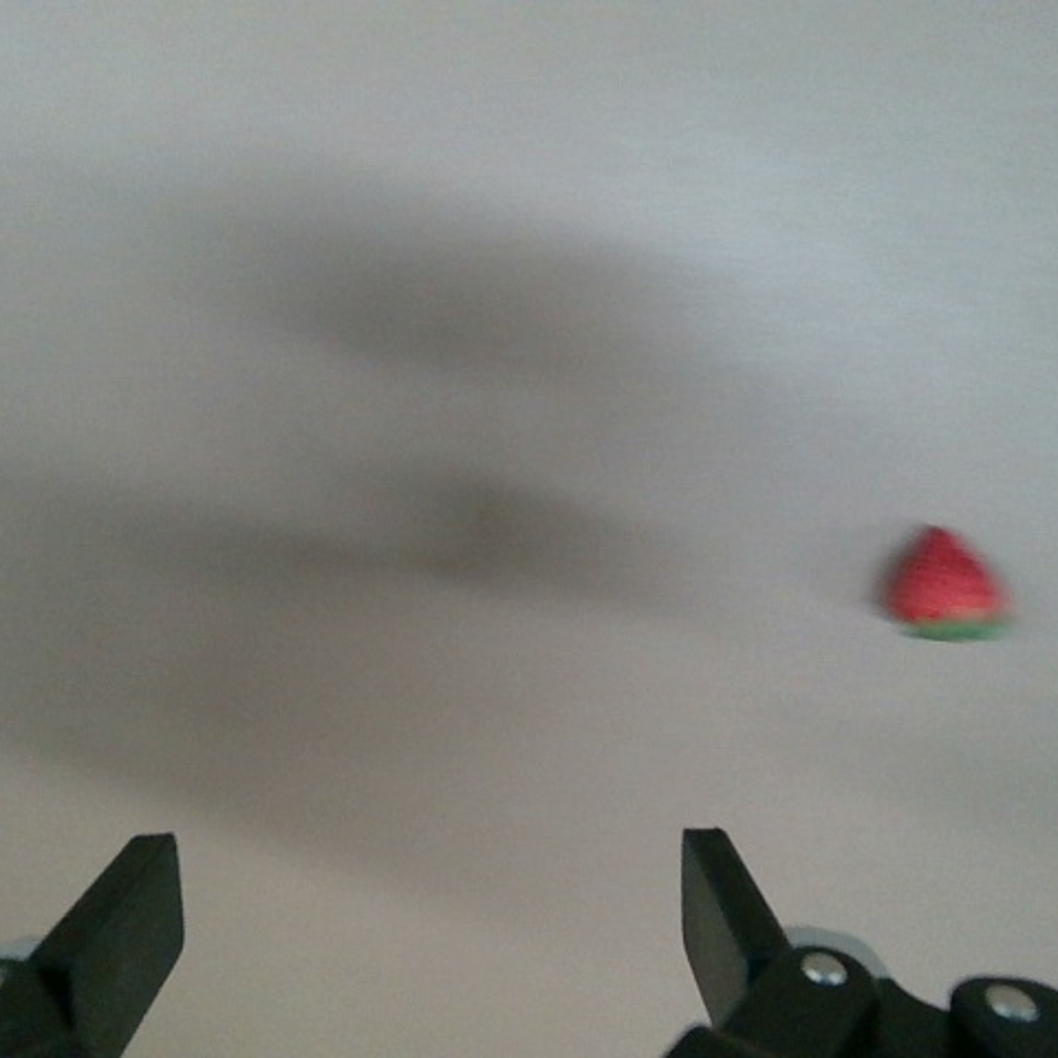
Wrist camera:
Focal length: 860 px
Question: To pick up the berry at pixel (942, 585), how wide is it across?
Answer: 41 millimeters

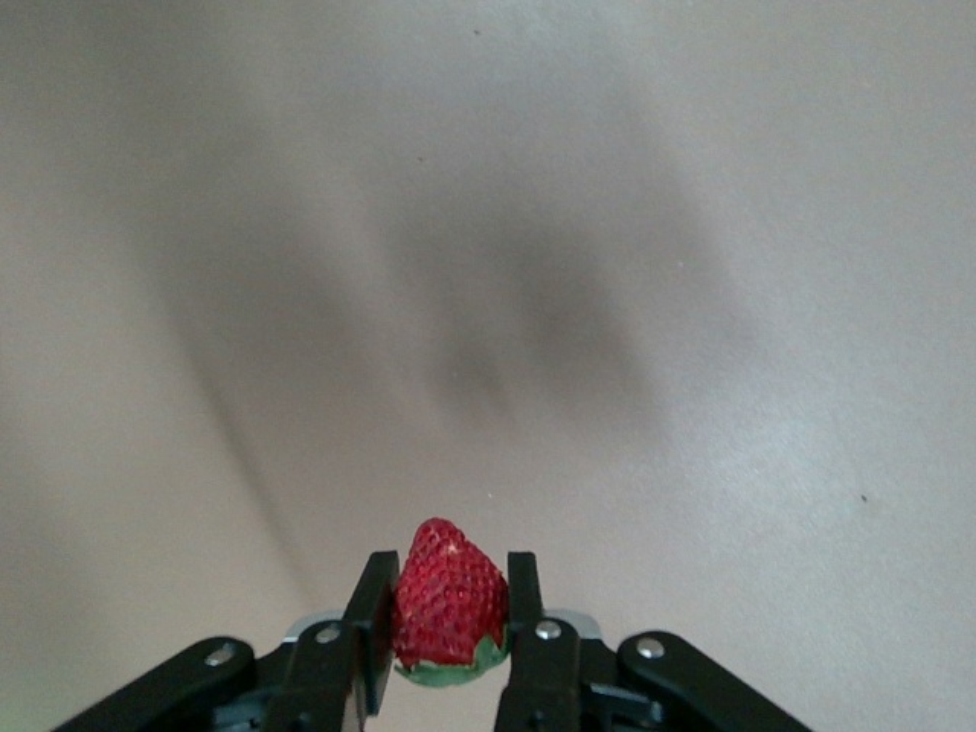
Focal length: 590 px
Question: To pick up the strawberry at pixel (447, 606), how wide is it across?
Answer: 27 millimeters

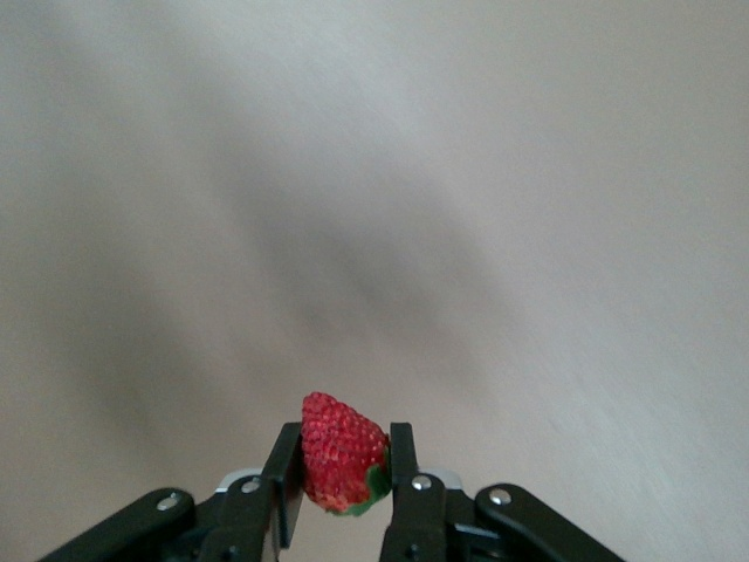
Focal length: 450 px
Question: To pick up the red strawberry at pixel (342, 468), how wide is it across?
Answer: 28 millimeters

